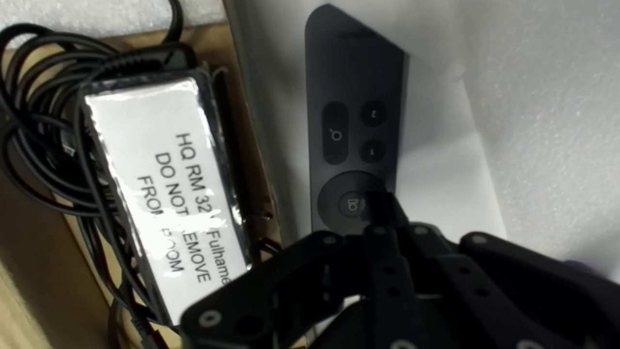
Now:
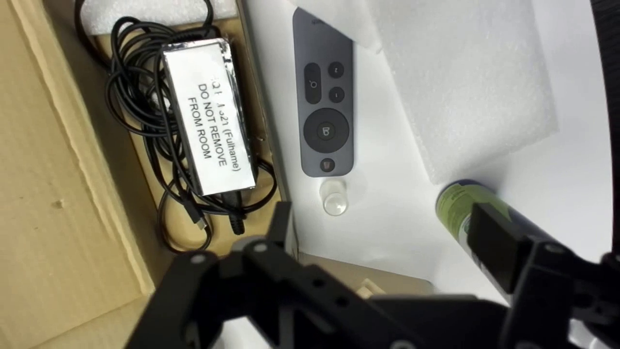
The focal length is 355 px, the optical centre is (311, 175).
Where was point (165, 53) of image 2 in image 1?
[90, 101]
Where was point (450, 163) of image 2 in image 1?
[552, 244]
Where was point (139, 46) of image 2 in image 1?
[53, 74]
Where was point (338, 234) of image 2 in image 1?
hidden
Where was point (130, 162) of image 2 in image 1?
[57, 252]
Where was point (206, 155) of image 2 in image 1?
[175, 267]
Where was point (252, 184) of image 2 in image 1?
hidden
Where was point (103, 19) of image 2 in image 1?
out of view
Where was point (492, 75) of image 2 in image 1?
out of view
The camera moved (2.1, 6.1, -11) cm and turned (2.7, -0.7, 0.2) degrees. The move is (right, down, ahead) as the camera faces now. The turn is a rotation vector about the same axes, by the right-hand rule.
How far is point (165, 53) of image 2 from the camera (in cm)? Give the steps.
In image 1: (90, 101)
Lens distortion: small
Without the rotation = (90, 101) rotated by (-2.7, 0.7, -0.2) degrees = (98, 120)
Disparity in x = 98 - 165 = -67 px
Pixels from centre = 98 - 311 = -213 px
Depth = (focal length * move right - pixels from centre * move ahead) / disparity = (355 * 2.1 - (-213) * (-11)) / (-67) = (745.5 - 2343) / (-67) = -1597.5 / (-67) = 23.8 cm
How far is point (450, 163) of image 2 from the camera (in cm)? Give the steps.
In image 1: (552, 244)
Lens distortion: small
Without the rotation = (552, 244) rotated by (-2.7, 0.7, -0.2) degrees = (561, 261)
Disparity in x = 561 - 450 = 111 px
Pixels from centre = 561 - 311 = 250 px
Depth = (focal length * move right - pixels from centre * move ahead) / disparity = (355 * 2.1 - 250 * (-11)) / 111 = (745.5 - (-2750)) / 111 = 3495.5 / 111 = 31.5 cm
